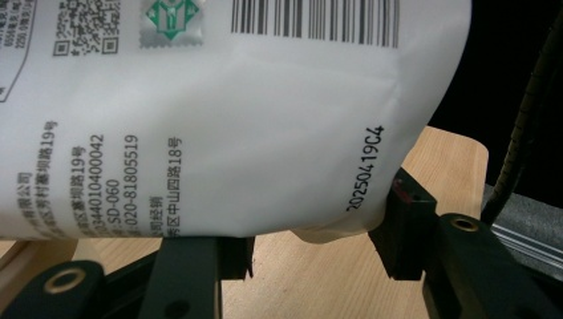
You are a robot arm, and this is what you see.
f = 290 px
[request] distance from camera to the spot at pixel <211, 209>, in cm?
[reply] Approximately 6.2 centimeters.
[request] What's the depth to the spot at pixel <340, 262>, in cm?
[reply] I'd estimate 18.9 centimeters.
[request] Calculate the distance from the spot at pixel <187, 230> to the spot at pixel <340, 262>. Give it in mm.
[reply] I'd say 149 millimeters.
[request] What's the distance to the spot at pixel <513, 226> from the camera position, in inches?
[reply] I'd say 39.4 inches.
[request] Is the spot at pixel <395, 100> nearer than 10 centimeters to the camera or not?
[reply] Yes.
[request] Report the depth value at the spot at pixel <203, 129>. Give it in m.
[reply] Roughly 0.059 meters from the viewpoint.
